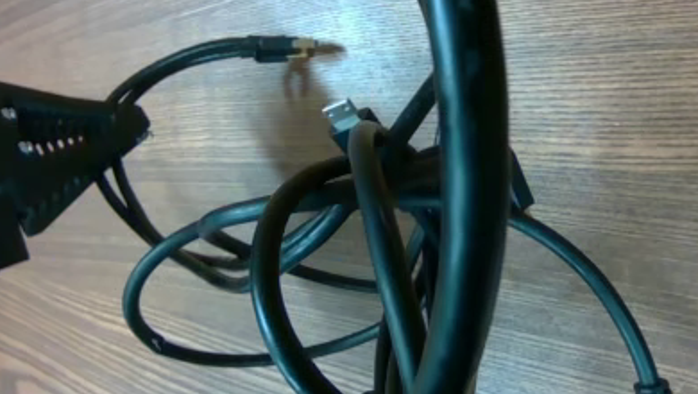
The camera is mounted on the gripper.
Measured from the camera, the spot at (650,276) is 9.3 inches away.
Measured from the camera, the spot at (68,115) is 12.0 inches away.
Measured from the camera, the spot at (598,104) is 9.8 inches away.
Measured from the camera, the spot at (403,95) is 12.4 inches away.
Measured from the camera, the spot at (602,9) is 9.6 inches away.
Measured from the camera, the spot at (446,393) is 2.7 inches away.
